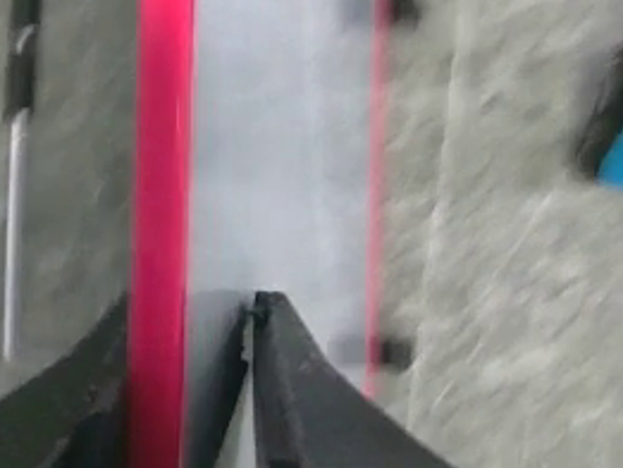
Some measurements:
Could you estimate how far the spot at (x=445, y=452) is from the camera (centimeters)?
8.6
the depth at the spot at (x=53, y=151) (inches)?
13.6
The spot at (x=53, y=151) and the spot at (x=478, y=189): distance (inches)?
8.3
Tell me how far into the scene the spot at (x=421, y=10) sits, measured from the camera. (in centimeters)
43.5
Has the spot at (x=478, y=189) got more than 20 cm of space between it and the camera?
Yep.
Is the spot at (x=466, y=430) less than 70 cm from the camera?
Yep.
